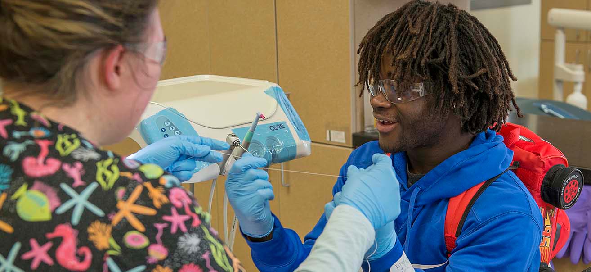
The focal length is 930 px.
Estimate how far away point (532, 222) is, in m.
1.77
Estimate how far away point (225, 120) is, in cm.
209.5
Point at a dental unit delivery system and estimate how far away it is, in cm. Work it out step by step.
Position in the image: (225, 124)
Edges: (145, 109), (308, 139)
Span in the image = √((308 - 145)² + (139 - 109)²) = 166 px
Real span ≈ 37.5 cm
Distance from the camera = focal length · real span / span in the image = 930 · 37.5 / 166 = 210.1 cm
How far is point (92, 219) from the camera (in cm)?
128.2
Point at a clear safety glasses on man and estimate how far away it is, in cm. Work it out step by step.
Position in the image: (398, 90)
Edges: (369, 89), (426, 92)
Span in the image = √((426 - 369)² + (92 - 89)²) = 57 px
Real span ≈ 11.6 cm
Distance from the camera = focal length · real span / span in the image = 930 · 11.6 / 57 = 189.3 cm
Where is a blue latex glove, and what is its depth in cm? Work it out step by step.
Position in the image: (373, 200)
Edges: (372, 157), (383, 254)
Span in the image = √((383 - 372)² + (254 - 157)²) = 98 px
Real span ≈ 17.2 cm
Distance from the camera = focal length · real span / span in the image = 930 · 17.2 / 98 = 163.2 cm
